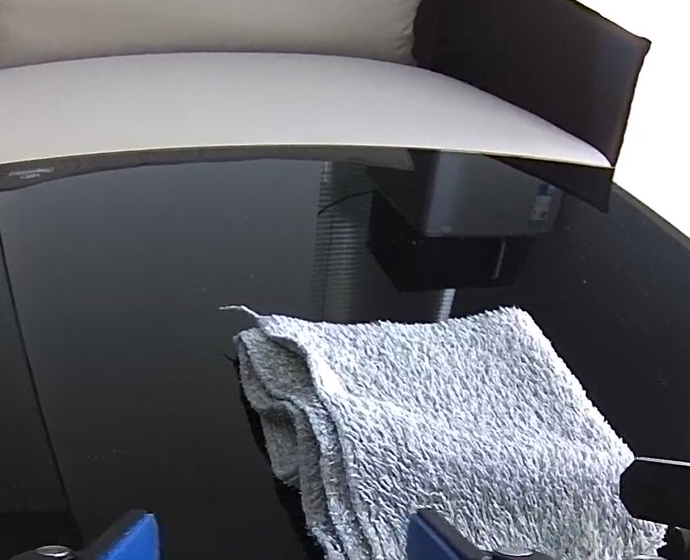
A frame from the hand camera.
- What distance separates the beige sofa near (183, 6) from the surface at (510, 265)?
- It's about 94.3 centimetres.
- Distance of the surface at (478, 73) relative to the grey towel near (436, 437)?
- ~113.5 centimetres
- I wonder if the surface at (478, 73) is further away from the camera than the grey towel near (436, 437).
- yes
- Is the surface at (588, 61) or is the surface at (661, 44) the farther one from the camera?
- The surface at (661, 44), by depth.
- What is the true 3D distance from the surface at (323, 203) to the surface at (588, 61)?
- approx 70.4 centimetres
- Which of these is closer to the viewer: the surface at (323, 203) or the beige sofa near (183, 6)?
- That's the surface at (323, 203).
